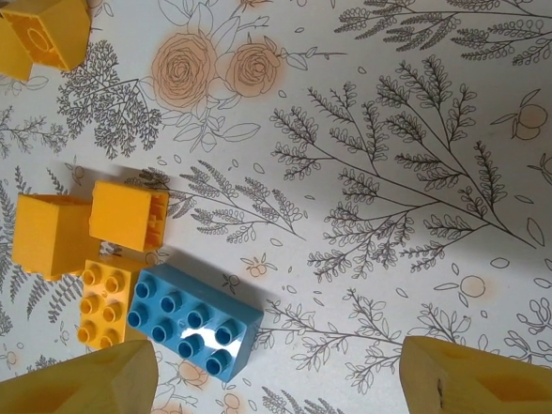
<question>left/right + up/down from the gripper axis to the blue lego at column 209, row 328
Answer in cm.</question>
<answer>3.1 cm left, 4.9 cm down.</answer>
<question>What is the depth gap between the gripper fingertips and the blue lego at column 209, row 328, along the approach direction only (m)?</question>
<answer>0.064 m.</answer>
